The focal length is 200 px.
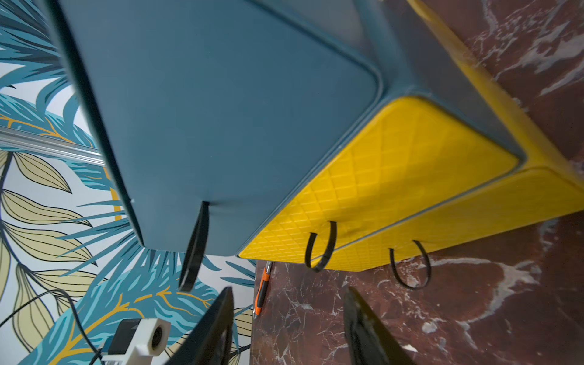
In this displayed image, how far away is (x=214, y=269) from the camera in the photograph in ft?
2.09

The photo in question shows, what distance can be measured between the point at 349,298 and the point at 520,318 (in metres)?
0.13

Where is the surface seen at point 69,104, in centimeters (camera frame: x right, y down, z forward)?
(-55.0, -17.8, 51.7)

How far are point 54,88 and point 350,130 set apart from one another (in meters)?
0.73

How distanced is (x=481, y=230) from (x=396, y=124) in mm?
126

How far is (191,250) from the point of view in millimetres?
91

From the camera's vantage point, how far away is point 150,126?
6.4cm

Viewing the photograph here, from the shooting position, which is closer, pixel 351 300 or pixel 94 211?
pixel 351 300

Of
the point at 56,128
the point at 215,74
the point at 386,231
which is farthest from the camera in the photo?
the point at 56,128

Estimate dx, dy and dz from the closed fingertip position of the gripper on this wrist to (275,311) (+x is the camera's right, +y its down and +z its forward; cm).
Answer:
(-2.6, 20.9, 33.9)

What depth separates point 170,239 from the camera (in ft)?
0.48

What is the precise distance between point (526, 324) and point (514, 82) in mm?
153

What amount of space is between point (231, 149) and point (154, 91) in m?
0.03

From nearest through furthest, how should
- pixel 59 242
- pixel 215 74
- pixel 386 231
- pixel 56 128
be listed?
pixel 215 74 < pixel 386 231 < pixel 59 242 < pixel 56 128

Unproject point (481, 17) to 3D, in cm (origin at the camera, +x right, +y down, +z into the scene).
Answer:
(17.4, -13.5, 18.3)

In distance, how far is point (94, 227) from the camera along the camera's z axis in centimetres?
56.0

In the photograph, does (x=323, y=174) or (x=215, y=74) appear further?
(x=323, y=174)

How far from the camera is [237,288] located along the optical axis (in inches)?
25.30

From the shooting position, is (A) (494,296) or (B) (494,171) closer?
(B) (494,171)

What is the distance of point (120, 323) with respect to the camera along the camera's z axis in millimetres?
230

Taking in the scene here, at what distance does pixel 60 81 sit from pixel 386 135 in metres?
0.72

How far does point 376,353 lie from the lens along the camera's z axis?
6.3 centimetres

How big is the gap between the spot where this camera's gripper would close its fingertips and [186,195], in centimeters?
6.5

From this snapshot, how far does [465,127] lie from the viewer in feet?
0.21

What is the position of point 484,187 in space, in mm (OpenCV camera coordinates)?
(88, 3, 91)

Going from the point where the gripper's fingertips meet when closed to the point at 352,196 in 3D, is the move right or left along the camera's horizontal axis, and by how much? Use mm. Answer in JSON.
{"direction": "right", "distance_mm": 31}

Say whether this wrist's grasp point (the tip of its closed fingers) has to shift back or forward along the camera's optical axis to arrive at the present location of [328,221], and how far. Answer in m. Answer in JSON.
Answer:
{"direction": "forward", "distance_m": 0.029}
